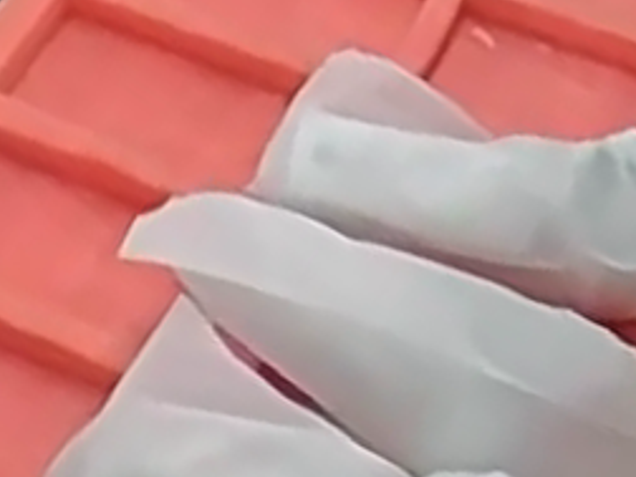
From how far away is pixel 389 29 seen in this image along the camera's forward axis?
2.454 feet

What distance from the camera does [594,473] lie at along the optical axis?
1.810 ft

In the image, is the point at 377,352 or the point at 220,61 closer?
the point at 377,352

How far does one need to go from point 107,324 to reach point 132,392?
54 millimetres

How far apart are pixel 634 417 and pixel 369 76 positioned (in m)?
0.19

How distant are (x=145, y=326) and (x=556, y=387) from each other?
6.15 inches

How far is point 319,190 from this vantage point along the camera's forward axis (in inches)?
24.70

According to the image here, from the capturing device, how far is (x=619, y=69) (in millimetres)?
724

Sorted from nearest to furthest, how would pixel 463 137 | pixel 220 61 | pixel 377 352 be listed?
pixel 377 352, pixel 463 137, pixel 220 61

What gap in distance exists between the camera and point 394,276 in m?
0.57

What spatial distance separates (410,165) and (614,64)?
0.484ft

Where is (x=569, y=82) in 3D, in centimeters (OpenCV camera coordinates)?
(11.0, -6.8, 73.0)

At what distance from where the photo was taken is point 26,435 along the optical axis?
0.60m

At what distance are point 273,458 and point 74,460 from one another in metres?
0.07

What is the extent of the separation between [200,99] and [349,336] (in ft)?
0.58

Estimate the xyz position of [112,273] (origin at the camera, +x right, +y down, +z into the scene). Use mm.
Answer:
(-79, 14, 634)

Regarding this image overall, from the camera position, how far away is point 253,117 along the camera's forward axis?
69.0cm

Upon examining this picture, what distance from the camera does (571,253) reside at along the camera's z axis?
605 millimetres

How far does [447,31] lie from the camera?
74.3 cm

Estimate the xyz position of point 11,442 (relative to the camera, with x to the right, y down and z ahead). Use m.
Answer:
(-0.113, 0.075, 0.604)

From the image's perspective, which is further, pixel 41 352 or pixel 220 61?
pixel 220 61

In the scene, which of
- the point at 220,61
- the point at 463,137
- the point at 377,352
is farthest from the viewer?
the point at 220,61
